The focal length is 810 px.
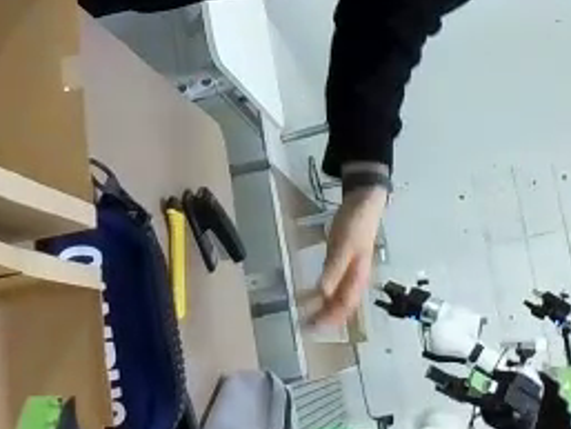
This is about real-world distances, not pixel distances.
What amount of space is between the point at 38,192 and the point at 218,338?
62.8cm

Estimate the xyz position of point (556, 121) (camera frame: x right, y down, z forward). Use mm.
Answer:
(1209, -411, 3441)

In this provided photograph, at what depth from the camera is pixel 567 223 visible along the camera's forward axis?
3.337 metres

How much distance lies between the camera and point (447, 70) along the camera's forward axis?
3567 mm

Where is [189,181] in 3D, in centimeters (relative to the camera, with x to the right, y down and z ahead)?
(-12.8, -4.4, 107.1)

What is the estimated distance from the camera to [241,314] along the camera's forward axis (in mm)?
1197

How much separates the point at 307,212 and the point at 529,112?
1.651 metres

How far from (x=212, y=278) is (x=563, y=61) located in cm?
288.0

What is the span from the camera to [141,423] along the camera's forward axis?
64.1 centimetres

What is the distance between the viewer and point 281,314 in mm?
2011

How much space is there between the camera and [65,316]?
54.2 centimetres

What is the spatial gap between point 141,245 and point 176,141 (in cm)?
39.3

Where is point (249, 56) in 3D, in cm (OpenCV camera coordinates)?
(-7.6, -34.1, 172.0)

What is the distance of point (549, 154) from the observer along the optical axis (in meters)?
3.415

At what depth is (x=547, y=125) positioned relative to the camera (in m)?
3.441

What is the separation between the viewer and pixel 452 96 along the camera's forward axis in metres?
3.537

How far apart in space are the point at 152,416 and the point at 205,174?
0.553 metres

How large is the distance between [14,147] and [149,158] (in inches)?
14.57
